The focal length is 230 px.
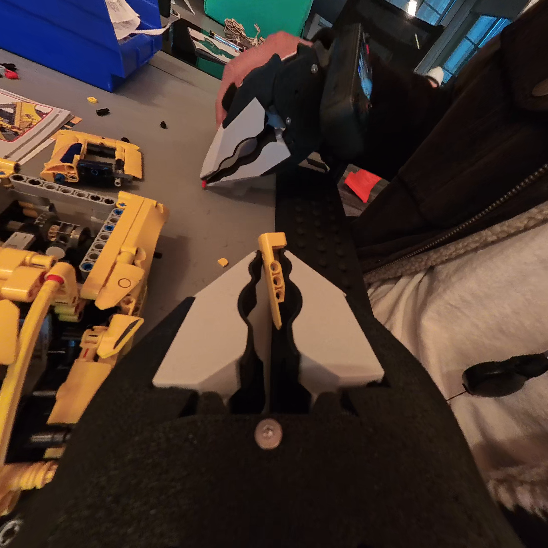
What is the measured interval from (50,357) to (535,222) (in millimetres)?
306

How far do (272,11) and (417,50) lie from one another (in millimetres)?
573

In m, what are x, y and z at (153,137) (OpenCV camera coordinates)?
(-0.157, -0.177, 0.299)

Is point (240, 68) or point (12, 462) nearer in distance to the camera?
point (12, 462)

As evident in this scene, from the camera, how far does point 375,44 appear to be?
2.968 feet

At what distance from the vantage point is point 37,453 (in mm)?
89

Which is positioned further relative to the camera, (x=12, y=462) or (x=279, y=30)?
(x=279, y=30)

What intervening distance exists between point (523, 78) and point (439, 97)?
100 mm

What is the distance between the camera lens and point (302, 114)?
0.707 feet

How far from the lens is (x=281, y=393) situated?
0.528 ft

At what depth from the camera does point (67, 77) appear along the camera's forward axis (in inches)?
11.85

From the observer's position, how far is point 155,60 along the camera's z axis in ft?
1.48

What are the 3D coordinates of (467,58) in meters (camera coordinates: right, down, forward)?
(3.910, -4.349, 4.649)

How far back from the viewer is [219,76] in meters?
0.54

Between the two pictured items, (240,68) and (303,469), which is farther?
(240,68)

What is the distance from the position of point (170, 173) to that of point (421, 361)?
32.6 centimetres

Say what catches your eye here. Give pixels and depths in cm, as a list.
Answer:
- thin yellow beam [274,275]: 12.9 cm
- half-built yellow model [89,266]: 13.2 cm

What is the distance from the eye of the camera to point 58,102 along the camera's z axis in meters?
0.26
